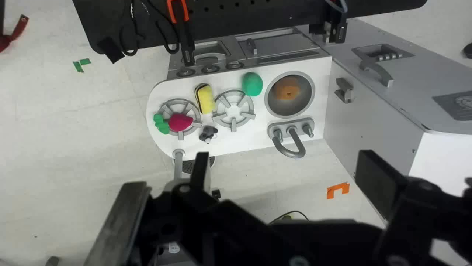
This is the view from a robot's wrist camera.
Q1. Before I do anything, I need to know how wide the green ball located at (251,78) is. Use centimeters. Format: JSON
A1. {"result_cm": 6.0}

